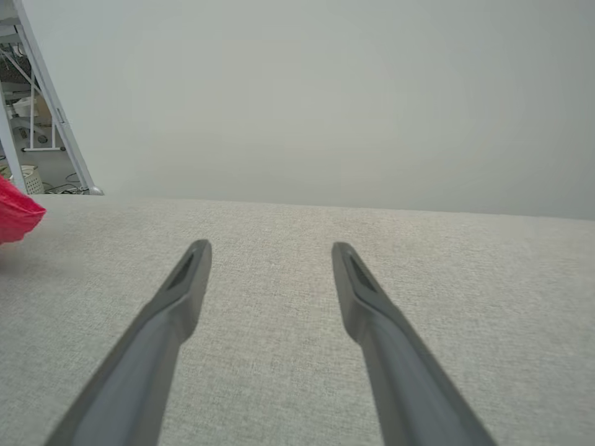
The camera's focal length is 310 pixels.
Tell me how far it is between the surface at x=46, y=139 and the surface at x=276, y=35. Tell me briefly.
Approximately 237.5 cm.
Tell me how far it is between the surface at x=175, y=122 and the surface at x=183, y=21. Tell me briefly.
Approximately 18.9 cm.
Tell me how far it is between the surface at x=272, y=349 and the surface at x=516, y=348. Tell me briefly.
Approximately 16.4 cm.
If I'm looking through this camera, how far away is the surface at x=46, y=139? Tell me briefly.
Estimated at 199.5 cm.
depth of the surface at x=183, y=21
Tell me briefly.
I'd say 50.2 cm.
Note to self: check how much farther the surface at x=175, y=122 is from the camera than the surface at x=494, y=381. Tell me briefly.
by 41.8 cm
Can you tell me which is farther away, the surface at x=516, y=348 or the surface at x=276, y=35? Tell me briefly.
The farther one is the surface at x=276, y=35.
Say the depth of the surface at x=272, y=349. Tell me briefly.
That's 21.1 cm.
